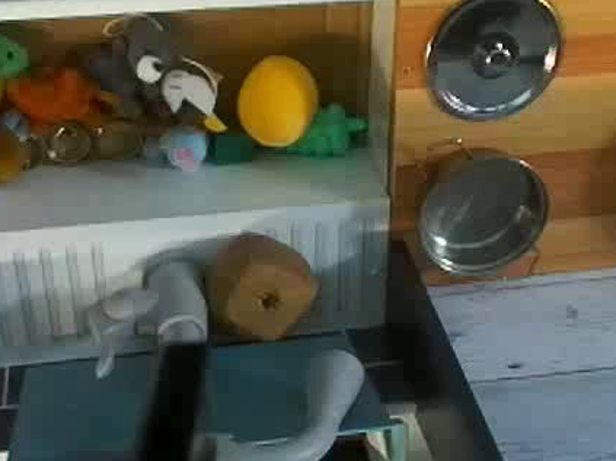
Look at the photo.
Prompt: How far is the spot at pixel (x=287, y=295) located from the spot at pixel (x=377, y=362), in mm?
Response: 87

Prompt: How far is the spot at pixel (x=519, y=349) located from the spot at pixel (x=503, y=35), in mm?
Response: 223

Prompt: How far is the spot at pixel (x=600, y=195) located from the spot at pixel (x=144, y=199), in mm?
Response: 343

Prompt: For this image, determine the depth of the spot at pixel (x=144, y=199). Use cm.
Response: 78.0

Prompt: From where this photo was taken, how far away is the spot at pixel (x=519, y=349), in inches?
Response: 30.1

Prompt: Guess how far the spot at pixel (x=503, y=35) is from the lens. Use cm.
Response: 72.0

